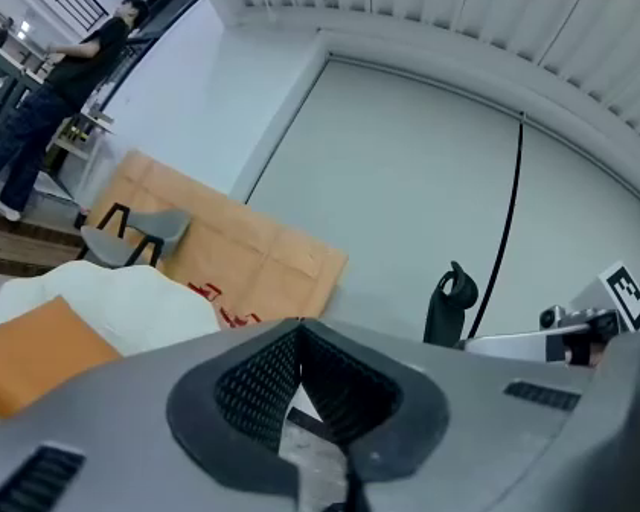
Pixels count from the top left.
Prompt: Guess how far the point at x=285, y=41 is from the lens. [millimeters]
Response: 1458 millimeters

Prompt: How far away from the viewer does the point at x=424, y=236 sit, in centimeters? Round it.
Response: 139 centimeters

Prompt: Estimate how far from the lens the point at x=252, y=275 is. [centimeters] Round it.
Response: 125 centimeters

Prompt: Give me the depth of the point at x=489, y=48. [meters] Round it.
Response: 1.12 meters

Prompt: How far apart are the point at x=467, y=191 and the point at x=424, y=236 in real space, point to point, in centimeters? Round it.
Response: 44 centimeters

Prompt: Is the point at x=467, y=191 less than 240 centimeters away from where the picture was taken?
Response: Yes

